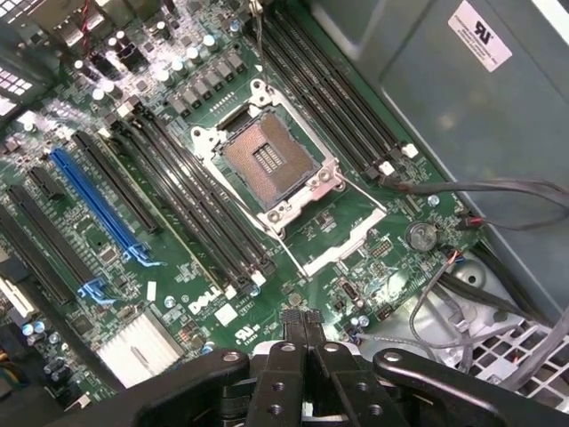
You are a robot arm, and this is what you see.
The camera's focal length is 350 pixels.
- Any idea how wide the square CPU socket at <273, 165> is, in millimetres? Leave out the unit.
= 47
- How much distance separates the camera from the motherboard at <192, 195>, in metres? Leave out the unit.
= 0.251
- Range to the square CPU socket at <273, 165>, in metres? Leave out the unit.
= 0.254
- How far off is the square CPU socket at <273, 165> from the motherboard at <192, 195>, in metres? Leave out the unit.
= 0.062
